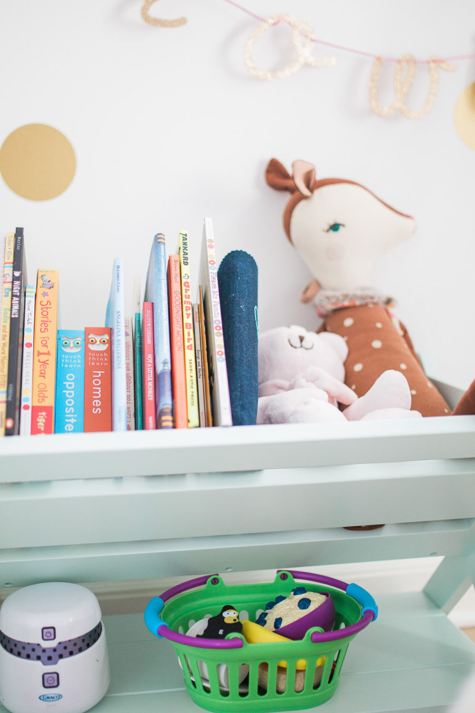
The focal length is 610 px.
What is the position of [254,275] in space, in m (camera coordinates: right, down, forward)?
(0.02, -0.12, 0.92)

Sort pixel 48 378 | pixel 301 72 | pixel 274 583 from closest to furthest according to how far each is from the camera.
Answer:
pixel 48 378
pixel 274 583
pixel 301 72

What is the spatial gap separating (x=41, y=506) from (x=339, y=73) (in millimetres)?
1025

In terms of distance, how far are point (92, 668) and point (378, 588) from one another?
0.73 metres

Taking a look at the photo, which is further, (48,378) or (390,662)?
(390,662)

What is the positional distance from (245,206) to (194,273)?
262mm

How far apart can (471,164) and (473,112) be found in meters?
0.11

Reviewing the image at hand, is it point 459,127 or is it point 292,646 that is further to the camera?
point 459,127

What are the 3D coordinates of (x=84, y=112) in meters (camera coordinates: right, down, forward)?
(-0.30, -0.47, 1.19)

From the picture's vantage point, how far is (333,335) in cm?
120

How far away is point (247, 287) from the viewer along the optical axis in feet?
2.97

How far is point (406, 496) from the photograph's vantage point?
2.92ft

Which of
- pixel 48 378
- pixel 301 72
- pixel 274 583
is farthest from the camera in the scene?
pixel 301 72

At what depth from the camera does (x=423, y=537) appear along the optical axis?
0.97 m

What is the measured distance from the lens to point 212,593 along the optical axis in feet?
3.28

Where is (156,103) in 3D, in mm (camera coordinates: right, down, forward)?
(-159, -498, 1217)

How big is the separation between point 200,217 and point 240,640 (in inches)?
31.7

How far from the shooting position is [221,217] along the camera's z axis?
127 centimetres

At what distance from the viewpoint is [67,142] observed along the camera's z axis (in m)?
1.19

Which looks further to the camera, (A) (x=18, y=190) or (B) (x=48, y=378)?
(A) (x=18, y=190)

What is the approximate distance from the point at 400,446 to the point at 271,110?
77 centimetres

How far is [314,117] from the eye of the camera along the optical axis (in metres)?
1.28

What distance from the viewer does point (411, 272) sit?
1359 mm
